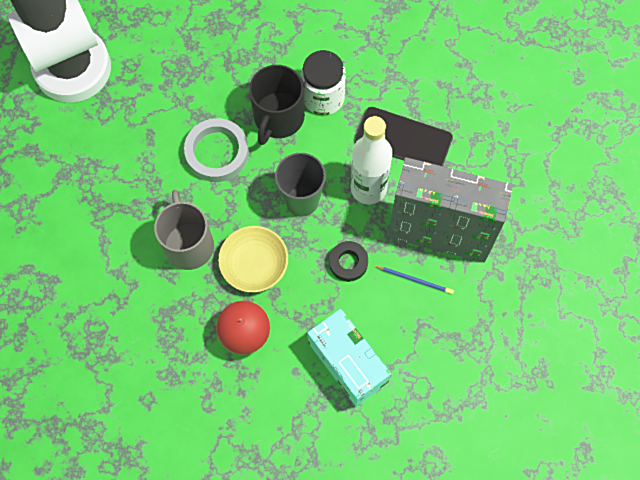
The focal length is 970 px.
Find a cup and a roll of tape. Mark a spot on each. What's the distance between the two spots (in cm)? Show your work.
Cup: pixel (300, 182), depth ≈ 157.7 cm
Roll of tape: pixel (210, 129), depth ≈ 161.2 cm
Difference across the image ≈ 17.6 cm
Depth difference = 161.2 - 157.7 = 3.5 cm
Total distance = √(difference across the image² + depth difference²) = √(17.6² + 3.5²) = 17.9 cm
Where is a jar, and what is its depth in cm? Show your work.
Position in the image: (323, 82)
Edge pixels: (303, 82), (344, 82)
Apparent span = 344 - 303 = 41 px
True span ≈ 6.6 cm
Depth = focal length × true span / apparent span = 970 × 6.6 / 41 = 156.1 cm
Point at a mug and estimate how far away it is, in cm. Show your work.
Position in the image: (277, 96)
Edge pixels: (272, 65), (284, 137)
Apparent span = √((284 - 272)² + (137 - 65)²) = 73 px
True span ≈ 12.1 cm
Depth = focal length × true span / apparent span = 970 × 12.1 / 73 = 160.8 cm
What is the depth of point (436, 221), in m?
1.44
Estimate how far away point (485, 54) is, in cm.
167.1
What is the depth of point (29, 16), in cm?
146.9
